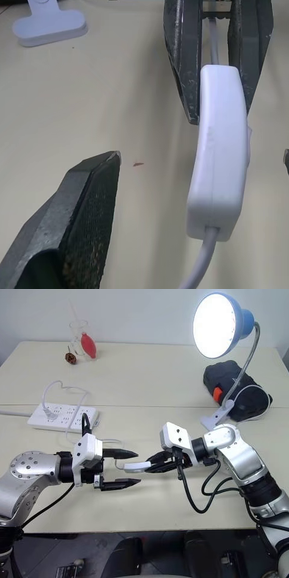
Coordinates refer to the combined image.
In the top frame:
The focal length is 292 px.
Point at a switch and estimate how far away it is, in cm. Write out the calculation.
Pixel: (220, 151)
Opposite edges: (197, 150), (249, 156)
Span in pixels = sqrt((249 - 197)**2 + (156 - 150)**2) = 52 px
Real span ~ 1.5 cm
Depth = focal length * real span / span in pixels = 292 * 1.5 / 52 = 8.4 cm
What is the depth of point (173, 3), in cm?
11.6
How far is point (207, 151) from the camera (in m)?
0.083
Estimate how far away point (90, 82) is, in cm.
25.8
